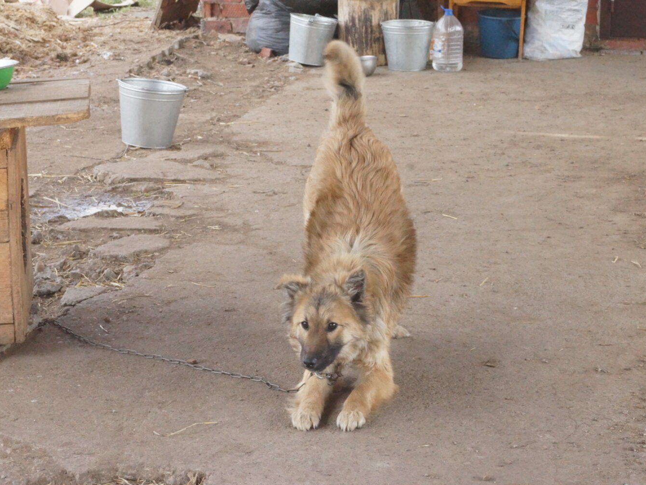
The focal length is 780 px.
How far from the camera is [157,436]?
3.35 meters

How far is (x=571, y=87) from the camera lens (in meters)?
10.5

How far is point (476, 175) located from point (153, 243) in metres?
3.08

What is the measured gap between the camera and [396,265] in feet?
12.4

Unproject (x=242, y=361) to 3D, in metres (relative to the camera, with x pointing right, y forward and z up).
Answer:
(-0.42, 4.04, -0.61)

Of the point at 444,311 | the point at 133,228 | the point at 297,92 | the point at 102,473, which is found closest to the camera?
the point at 102,473

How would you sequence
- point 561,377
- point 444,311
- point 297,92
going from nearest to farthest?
point 561,377, point 444,311, point 297,92

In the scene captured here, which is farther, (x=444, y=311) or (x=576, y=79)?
(x=576, y=79)

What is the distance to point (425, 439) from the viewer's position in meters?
3.29

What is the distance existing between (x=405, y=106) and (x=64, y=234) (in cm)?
517

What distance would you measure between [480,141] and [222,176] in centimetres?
283

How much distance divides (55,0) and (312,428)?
47.7 ft

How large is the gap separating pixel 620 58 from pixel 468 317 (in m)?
9.27

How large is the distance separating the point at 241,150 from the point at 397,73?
4.39m

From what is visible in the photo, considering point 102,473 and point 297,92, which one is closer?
point 102,473

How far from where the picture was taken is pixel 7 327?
406cm

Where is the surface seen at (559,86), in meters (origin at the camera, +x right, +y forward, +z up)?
(3.22, 10.58, 2.13)

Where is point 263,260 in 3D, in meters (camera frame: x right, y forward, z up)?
(-0.40, 5.28, -0.12)

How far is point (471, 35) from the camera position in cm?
1329

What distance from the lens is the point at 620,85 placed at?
10.5m

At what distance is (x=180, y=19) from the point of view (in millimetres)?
14708

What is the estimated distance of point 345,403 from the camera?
11.3 ft

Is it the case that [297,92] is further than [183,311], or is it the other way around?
[297,92]
